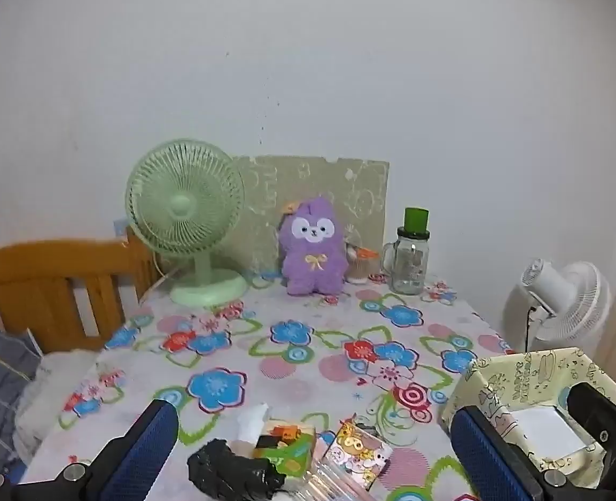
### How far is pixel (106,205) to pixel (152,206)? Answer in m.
0.315 meters

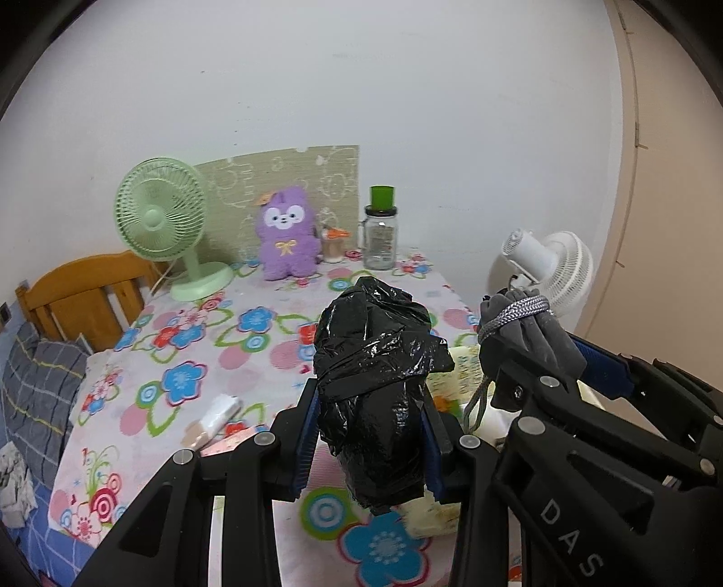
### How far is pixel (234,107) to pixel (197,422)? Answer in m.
0.655 meters

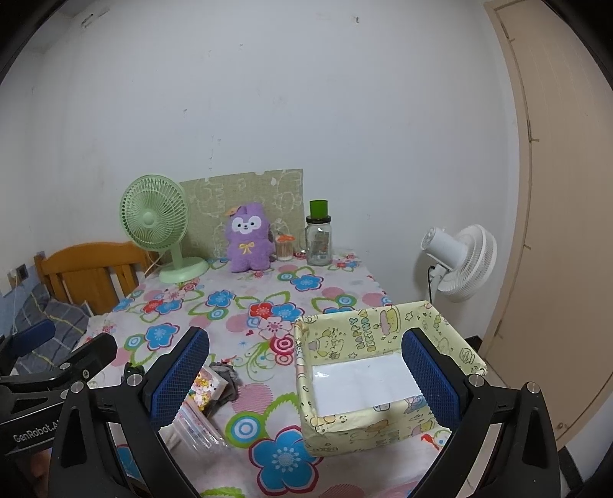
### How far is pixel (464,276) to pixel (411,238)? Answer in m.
0.267 meters

